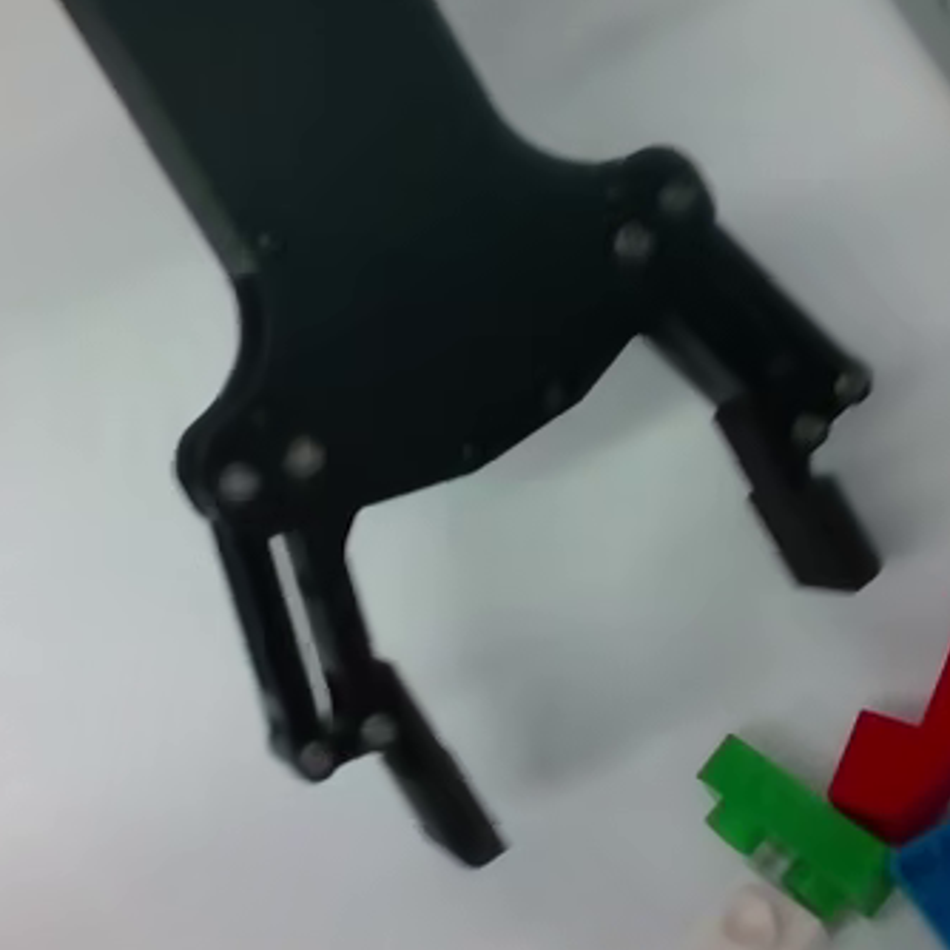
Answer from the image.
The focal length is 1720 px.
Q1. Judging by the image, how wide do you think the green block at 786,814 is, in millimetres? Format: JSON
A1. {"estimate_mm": 16}

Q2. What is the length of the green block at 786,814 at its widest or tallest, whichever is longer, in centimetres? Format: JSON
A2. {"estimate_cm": 3.4}

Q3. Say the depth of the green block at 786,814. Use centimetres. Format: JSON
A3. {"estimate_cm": 27.5}

